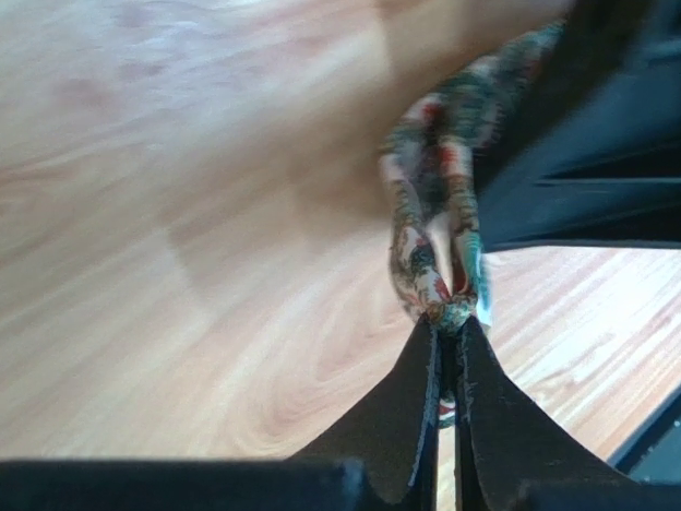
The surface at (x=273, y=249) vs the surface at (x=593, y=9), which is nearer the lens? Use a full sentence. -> Of the surface at (x=593, y=9) and the surface at (x=273, y=249), the one nearer the lens is the surface at (x=593, y=9).
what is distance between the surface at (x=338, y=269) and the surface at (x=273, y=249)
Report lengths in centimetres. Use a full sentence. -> distance from the surface at (x=338, y=269) to the surface at (x=273, y=249) is roughly 2.3 cm
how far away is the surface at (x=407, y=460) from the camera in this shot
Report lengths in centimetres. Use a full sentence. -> Measured from the camera, the surface at (x=407, y=460) is 7.5 cm away.
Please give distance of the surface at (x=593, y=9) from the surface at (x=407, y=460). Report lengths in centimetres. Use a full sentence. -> In the real scene, the surface at (x=593, y=9) and the surface at (x=407, y=460) are separated by 13.1 cm, point to point.
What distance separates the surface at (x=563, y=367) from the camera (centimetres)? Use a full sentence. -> The surface at (x=563, y=367) appears at a camera distance of 29.6 cm.
